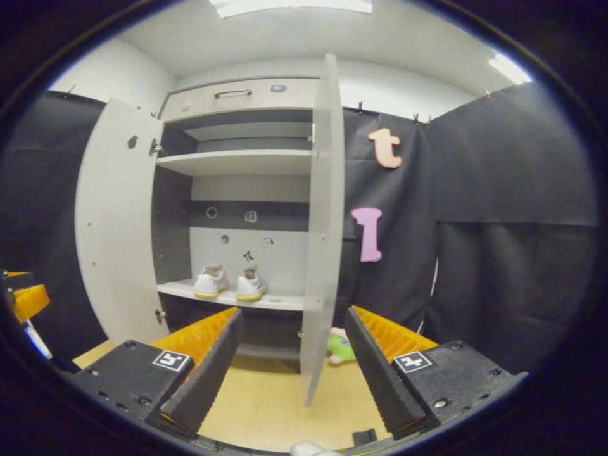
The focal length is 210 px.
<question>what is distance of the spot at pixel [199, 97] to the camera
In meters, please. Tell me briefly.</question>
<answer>From where the picture was taken, the spot at pixel [199, 97] is about 0.435 m away.</answer>
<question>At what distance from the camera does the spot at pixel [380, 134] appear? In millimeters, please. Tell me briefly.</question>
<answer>From where the picture was taken, the spot at pixel [380, 134] is about 970 mm away.</answer>
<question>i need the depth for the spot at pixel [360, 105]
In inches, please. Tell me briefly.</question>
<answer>The z-distance from the camera to the spot at pixel [360, 105] is 37.5 in.</answer>
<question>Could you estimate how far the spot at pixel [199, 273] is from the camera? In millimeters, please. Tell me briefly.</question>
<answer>Relative to the camera, the spot at pixel [199, 273] sits at a depth of 763 mm.</answer>
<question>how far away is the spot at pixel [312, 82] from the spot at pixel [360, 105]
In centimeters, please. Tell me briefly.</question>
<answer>From the spot at pixel [360, 105] to the spot at pixel [312, 82] it is 67.7 cm.</answer>
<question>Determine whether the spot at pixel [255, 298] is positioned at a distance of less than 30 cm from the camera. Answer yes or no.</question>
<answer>No</answer>
